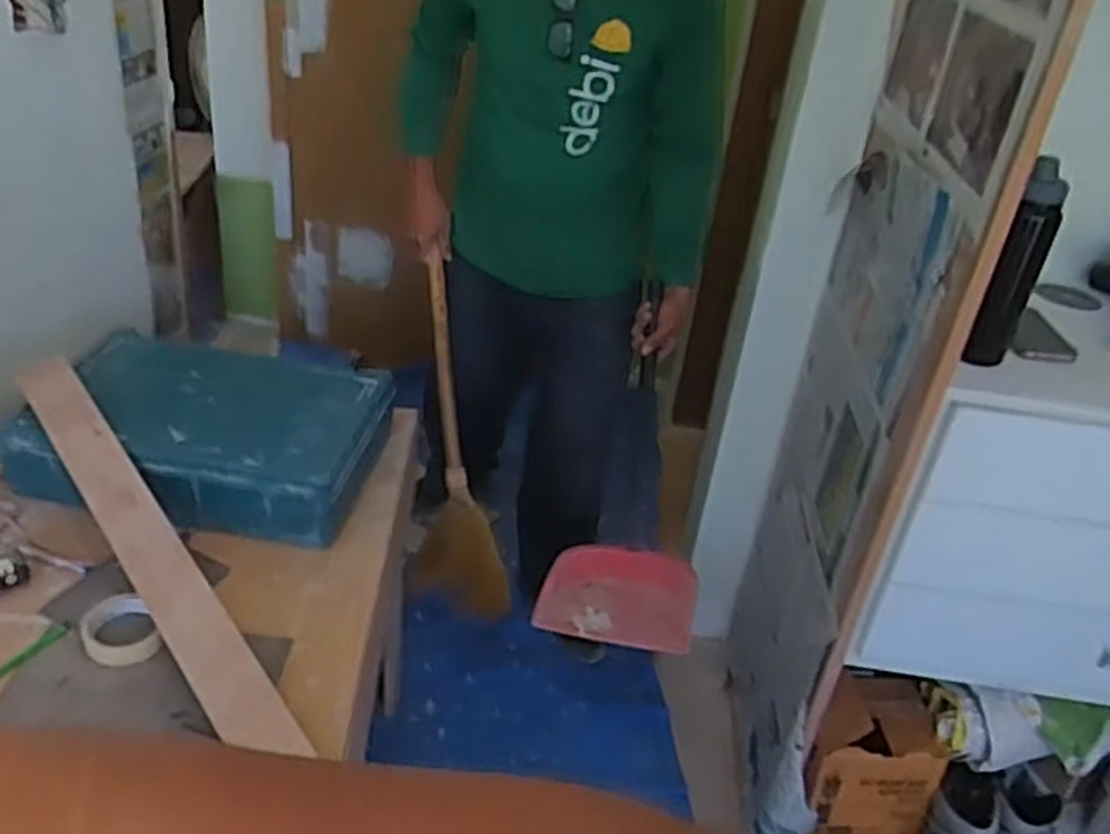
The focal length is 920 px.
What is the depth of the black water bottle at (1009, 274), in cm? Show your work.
Opposite edges: (1059, 160), (979, 366)
Physical size ≈ 28.5 cm
Size in the image = √((1059 − 979)² + (366 − 160)²) = 221 px
Depth = focal length × physical size / size in the image = 920 × 28.5 / 221 = 118.6 cm
